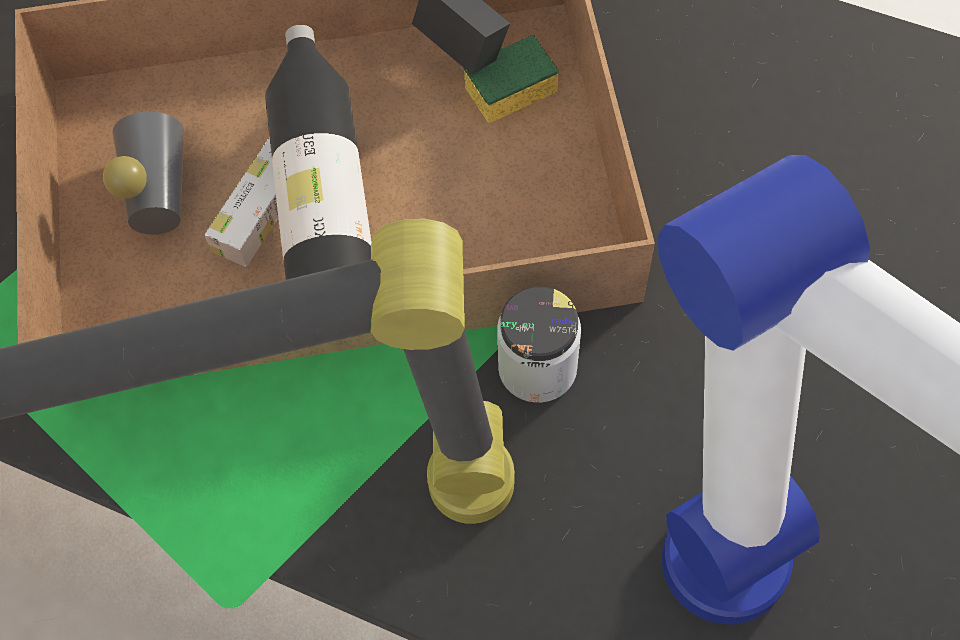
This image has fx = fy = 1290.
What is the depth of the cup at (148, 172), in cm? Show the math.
Physical size ≈ 12.7 cm
Edges: (148, 112), (148, 233)
Size in the image = 233 - 112 = 121 px
Depth = focal length × physical size / size in the image = 1290 × 12.7 / 121 = 135.4 cm
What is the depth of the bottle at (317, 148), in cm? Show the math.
Physical size ≈ 8.5 cm
Edges: (271, 154), (356, 144)
Size in the image = √((356 - 271)² + (154 - 144)²) = 86 px
Depth = focal length × physical size / size in the image = 1290 × 8.5 / 86 = 127.5 cm
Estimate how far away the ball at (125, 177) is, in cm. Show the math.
Physical size ≈ 4.2 cm
Edges: (109, 162), (140, 192)
Size in the image = √((140 - 109)² + (192 - 162)²) = 43 px
Depth = focal length × physical size / size in the image = 1290 × 4.2 / 43 = 126.0 cm
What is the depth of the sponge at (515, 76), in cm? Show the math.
Physical size ≈ 9.6 cm
Edges: (471, 97), (551, 60)
Size in the image = √((551 - 471)² + (97 - 60)²) = 88 px
Depth = focal length × physical size / size in the image = 1290 × 9.6 / 88 = 140.7 cm
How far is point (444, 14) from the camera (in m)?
1.375
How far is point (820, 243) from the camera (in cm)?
77.1
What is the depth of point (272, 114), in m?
1.314
